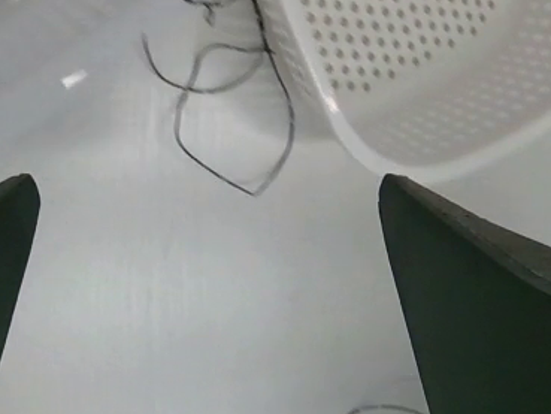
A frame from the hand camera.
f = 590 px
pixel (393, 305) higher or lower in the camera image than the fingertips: lower
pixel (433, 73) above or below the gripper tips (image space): above
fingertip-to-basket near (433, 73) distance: 315 mm
